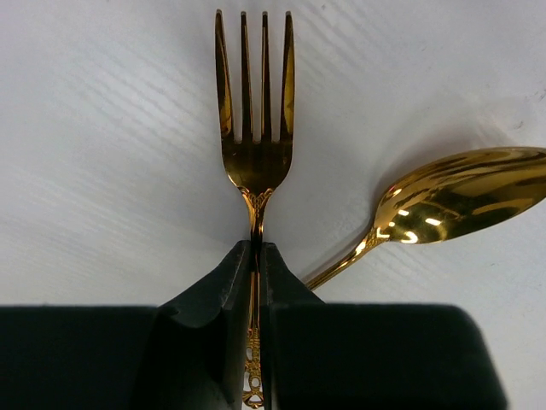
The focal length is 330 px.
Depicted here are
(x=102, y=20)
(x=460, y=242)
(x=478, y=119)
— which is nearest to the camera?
(x=102, y=20)

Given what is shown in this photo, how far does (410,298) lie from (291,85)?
0.406 feet

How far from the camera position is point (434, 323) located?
0.03 m

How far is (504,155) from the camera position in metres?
0.11

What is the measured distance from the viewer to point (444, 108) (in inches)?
4.80

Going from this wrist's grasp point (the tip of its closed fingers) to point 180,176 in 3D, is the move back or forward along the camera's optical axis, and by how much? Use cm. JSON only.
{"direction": "back", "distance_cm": 1.8}

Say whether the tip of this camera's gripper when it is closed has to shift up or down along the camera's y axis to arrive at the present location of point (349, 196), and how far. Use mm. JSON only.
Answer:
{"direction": "up", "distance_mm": 23}

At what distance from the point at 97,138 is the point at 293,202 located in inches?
3.09

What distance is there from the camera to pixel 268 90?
113mm

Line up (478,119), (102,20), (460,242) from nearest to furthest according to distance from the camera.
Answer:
(102,20), (478,119), (460,242)

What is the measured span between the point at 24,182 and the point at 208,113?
0.08 m

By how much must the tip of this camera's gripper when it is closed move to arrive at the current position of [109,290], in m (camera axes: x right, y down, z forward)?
(-0.072, 0.022, 0.011)

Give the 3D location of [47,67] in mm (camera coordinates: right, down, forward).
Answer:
(-74, -47, 110)

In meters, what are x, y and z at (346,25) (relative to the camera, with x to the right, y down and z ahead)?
(0.025, -0.060, 0.107)

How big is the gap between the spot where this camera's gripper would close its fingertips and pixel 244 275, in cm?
3.8

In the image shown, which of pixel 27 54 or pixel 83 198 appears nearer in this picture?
pixel 27 54

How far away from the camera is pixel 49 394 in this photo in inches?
1.16

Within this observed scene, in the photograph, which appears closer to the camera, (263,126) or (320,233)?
(263,126)

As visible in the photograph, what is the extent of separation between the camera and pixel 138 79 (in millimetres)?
113

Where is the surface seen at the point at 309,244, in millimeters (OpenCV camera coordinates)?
(18, 15, 151)

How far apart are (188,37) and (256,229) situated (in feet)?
0.24

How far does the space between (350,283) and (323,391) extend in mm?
140

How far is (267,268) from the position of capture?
0.11m

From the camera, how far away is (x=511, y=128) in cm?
12.7

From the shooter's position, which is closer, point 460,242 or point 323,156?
point 323,156

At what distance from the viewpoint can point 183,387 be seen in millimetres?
50

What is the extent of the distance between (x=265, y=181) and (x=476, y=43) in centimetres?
8.6
